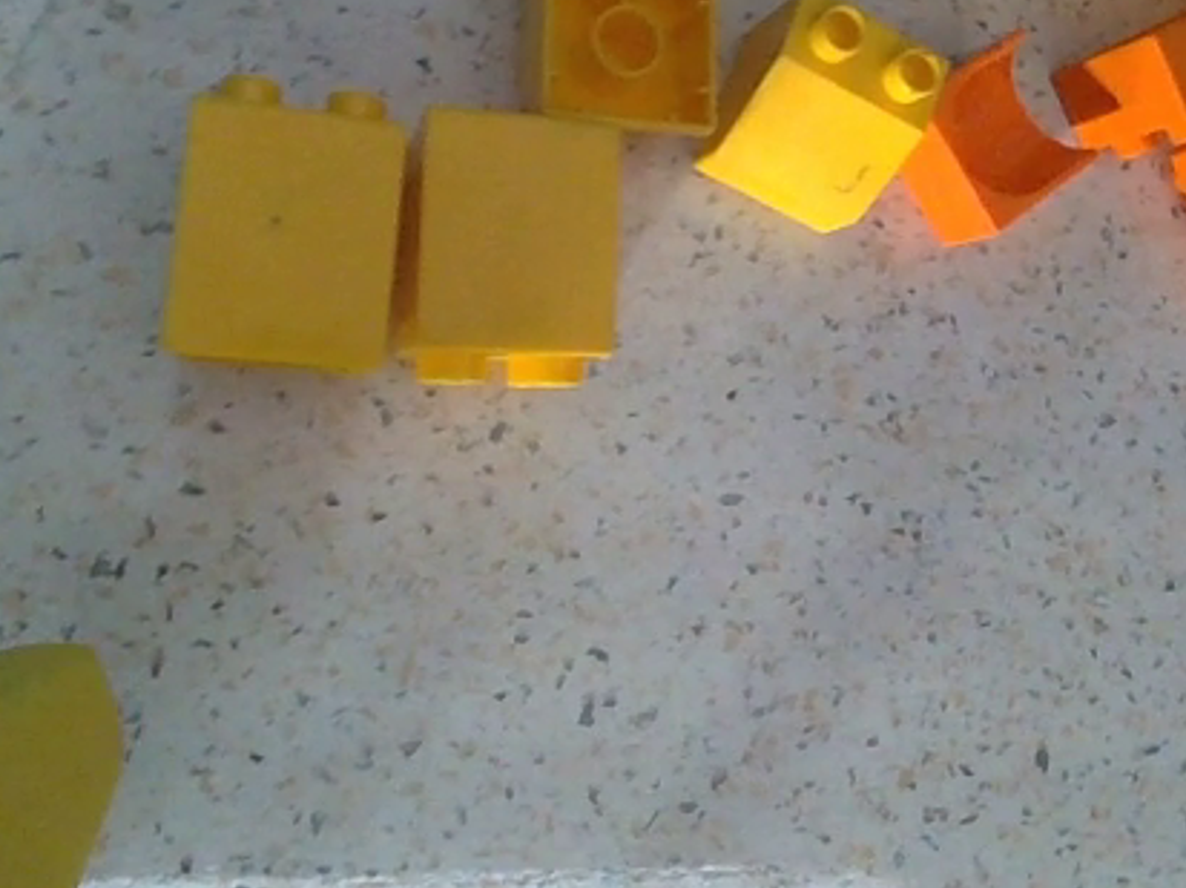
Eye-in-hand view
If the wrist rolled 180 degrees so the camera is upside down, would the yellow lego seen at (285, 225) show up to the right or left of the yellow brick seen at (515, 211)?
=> Right
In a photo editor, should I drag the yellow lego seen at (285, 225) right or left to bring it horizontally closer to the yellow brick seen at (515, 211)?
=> Right
